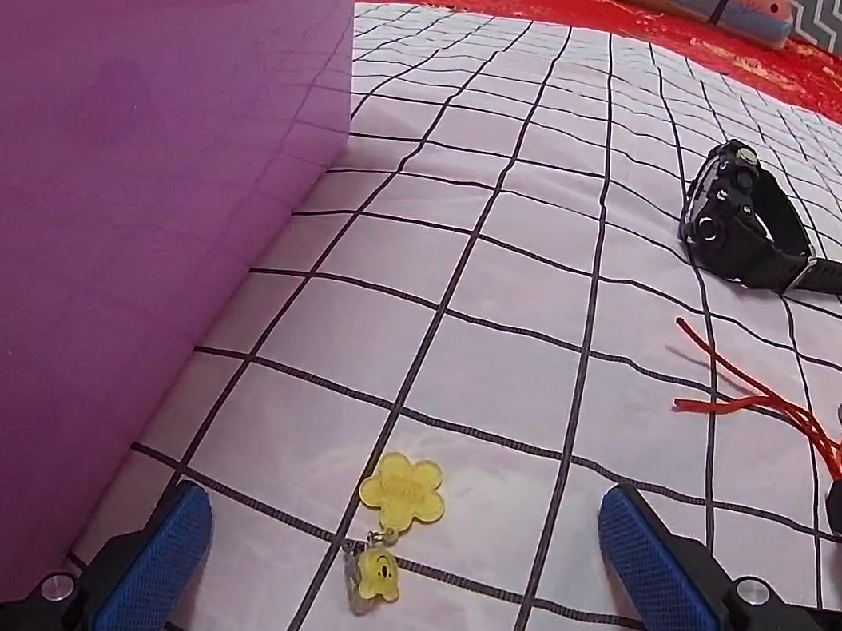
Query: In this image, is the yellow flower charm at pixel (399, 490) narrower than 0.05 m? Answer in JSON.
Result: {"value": true}
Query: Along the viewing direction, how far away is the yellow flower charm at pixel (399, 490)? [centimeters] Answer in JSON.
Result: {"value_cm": 11.7}
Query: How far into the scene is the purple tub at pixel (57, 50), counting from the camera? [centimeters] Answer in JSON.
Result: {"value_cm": 5.9}
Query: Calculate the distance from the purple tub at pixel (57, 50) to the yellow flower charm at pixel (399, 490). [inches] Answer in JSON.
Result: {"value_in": 4.8}
